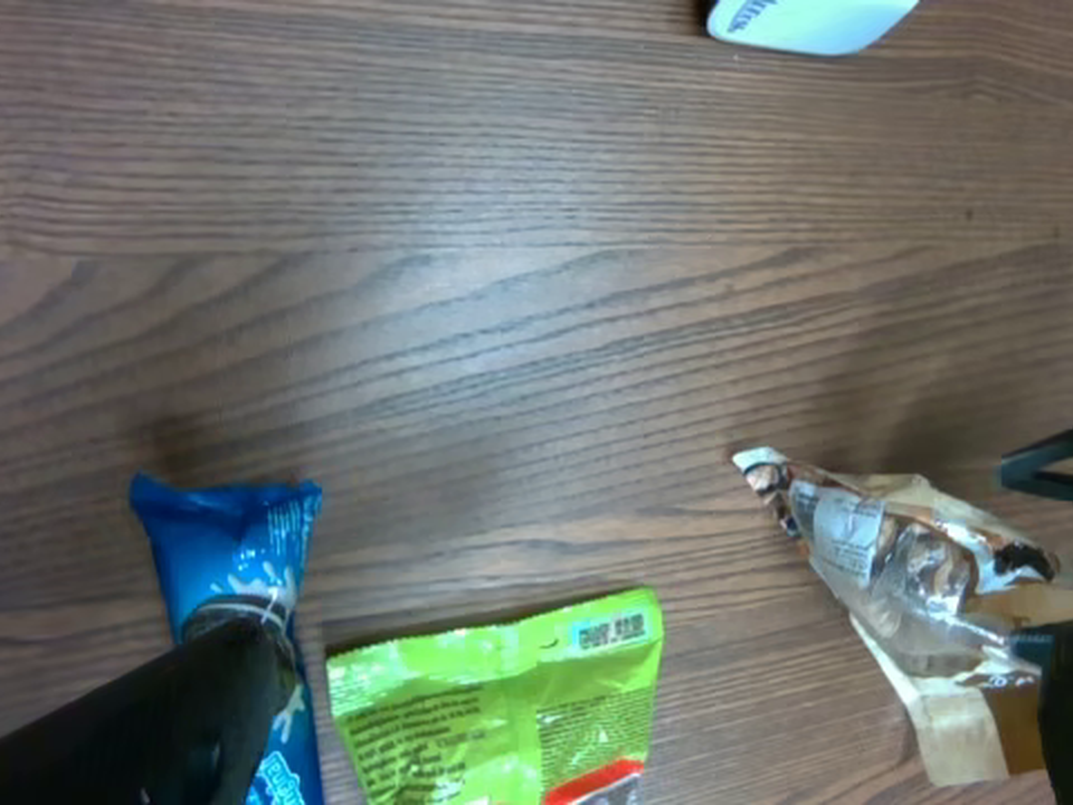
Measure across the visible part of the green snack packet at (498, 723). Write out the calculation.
Physical size ≈ 13.3 cm
Opposite edges: (349, 755), (653, 692)
Size in the image = √((653 - 349)² + (755 - 692)²) = 310 px
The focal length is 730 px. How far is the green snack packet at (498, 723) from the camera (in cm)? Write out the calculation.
Depth = focal length · physical size / size in the image = 730 · 13.3 / 310 = 31.3 cm
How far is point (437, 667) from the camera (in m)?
0.303
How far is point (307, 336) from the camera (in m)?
0.283
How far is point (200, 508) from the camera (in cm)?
25.1
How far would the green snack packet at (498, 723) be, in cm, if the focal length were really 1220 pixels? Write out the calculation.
Depth = focal length · physical size / size in the image = 1220 · 13.3 / 310 = 52.3 cm
